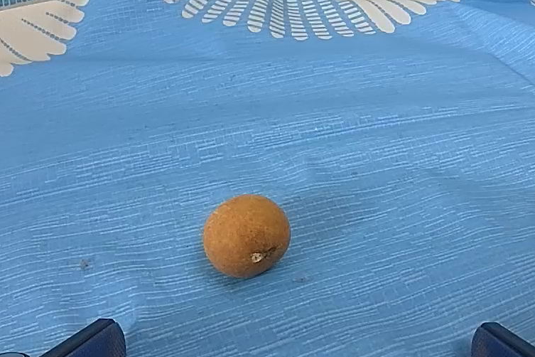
Input: i wonder if the speckled yellow fruit at (248, 230) is wider than 3.8 cm
(A) Yes
(B) No
Output: (B)
Input: What is the distance between the speckled yellow fruit at (248, 230) and the blue cloth at (47, 204), measured point to point?
(A) 2 cm
(B) 6 cm
(C) 9 cm
(D) 4 cm
Output: (C)
Input: closer to camera: the blue cloth at (47, 204) or the speckled yellow fruit at (248, 230)?
(A) the speckled yellow fruit
(B) the blue cloth
Output: (A)
